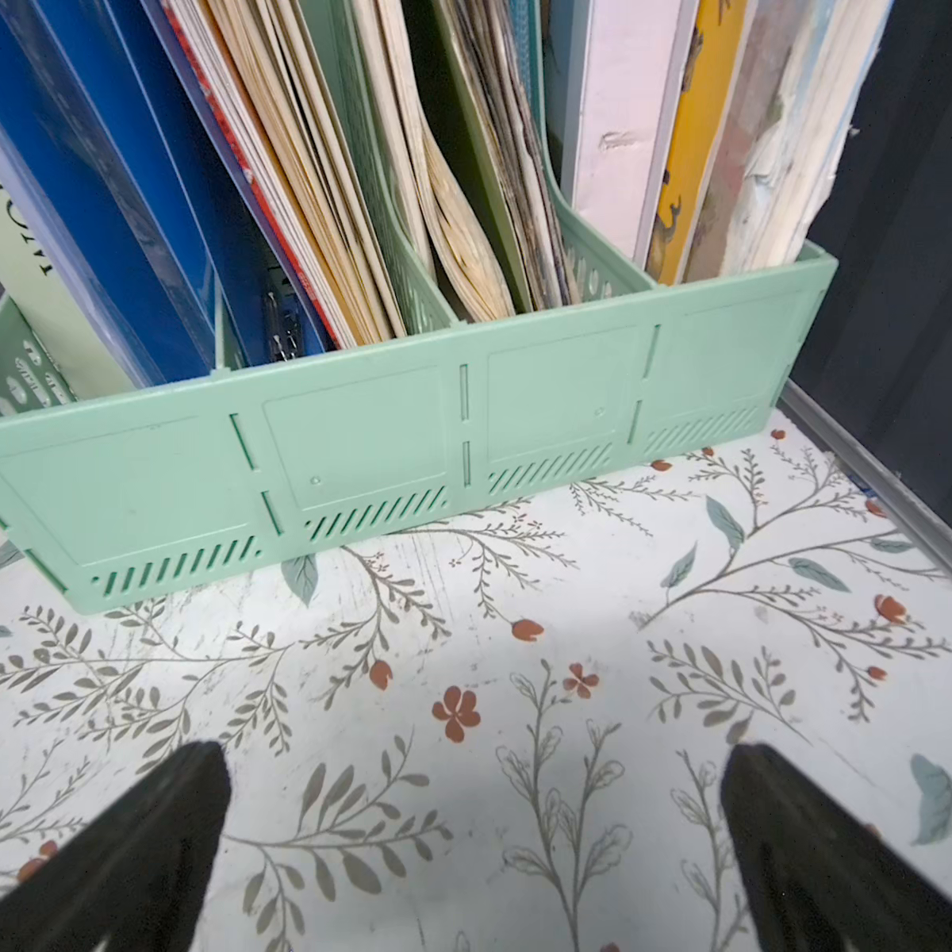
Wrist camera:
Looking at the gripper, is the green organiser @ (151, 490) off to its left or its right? left
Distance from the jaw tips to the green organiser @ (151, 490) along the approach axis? around 0.102 meters
